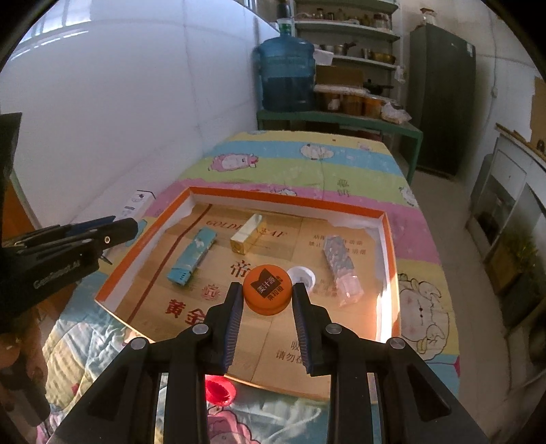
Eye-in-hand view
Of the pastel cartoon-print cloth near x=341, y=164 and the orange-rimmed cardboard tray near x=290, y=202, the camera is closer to the orange-rimmed cardboard tray.
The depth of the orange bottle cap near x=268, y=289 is 118 millimetres.
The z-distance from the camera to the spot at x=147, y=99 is 296 millimetres.
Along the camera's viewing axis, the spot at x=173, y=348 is 61 millimetres out.
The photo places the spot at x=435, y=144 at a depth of 1344 millimetres.
